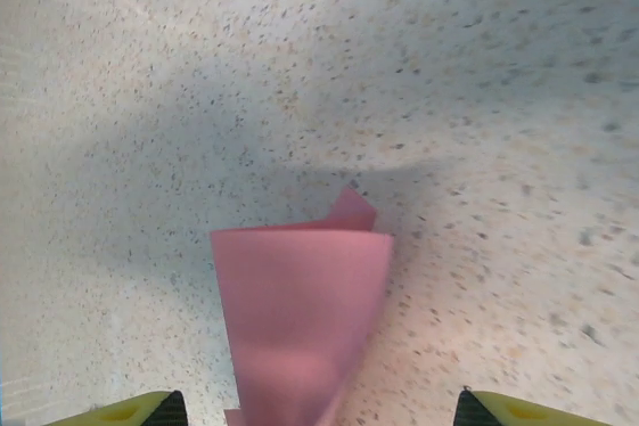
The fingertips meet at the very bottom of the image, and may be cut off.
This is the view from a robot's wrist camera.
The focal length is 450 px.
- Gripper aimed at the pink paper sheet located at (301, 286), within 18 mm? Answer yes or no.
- No.
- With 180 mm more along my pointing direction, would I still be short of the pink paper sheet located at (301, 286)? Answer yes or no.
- No.
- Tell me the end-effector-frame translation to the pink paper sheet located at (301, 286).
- Left by 8 mm, down by 32 mm and forward by 105 mm.
